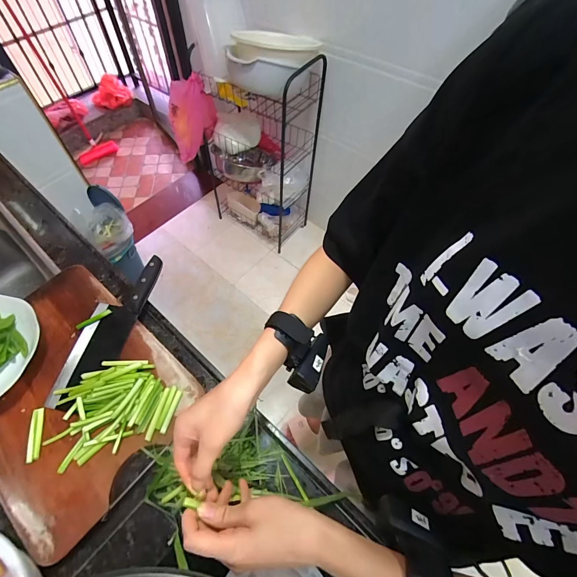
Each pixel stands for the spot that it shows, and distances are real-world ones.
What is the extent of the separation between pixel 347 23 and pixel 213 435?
1.280 m

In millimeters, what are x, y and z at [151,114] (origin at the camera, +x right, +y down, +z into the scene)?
(-1114, -1408, 2377)

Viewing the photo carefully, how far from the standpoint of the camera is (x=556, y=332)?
19.1 centimetres

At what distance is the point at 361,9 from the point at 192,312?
4.274 feet

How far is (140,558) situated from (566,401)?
19.27 inches

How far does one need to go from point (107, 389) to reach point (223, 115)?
1.276 metres

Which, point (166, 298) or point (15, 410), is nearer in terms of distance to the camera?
point (15, 410)

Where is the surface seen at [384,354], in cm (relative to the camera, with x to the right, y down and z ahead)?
(9.5, 6.6, 32.7)

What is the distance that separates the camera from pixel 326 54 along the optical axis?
1066mm

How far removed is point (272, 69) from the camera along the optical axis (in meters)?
0.985

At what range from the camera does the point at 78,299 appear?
548 mm

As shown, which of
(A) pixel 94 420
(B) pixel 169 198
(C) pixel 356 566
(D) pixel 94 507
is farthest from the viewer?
(B) pixel 169 198

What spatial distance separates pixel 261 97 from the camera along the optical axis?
1118 millimetres

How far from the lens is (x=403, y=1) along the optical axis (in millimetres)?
906

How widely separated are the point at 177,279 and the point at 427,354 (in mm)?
1416

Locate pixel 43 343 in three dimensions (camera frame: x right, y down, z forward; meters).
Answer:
(-0.422, 0.093, 0.502)

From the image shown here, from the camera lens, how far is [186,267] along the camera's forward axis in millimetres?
1597

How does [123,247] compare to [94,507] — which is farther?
[123,247]

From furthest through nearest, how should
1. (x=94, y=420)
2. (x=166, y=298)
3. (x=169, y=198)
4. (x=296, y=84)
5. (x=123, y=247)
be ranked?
(x=169, y=198) → (x=166, y=298) → (x=123, y=247) → (x=296, y=84) → (x=94, y=420)

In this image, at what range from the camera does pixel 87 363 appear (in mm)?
492

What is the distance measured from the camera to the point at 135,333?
1.723 ft

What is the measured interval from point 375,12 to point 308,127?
0.445 meters

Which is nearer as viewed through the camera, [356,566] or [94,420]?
[356,566]
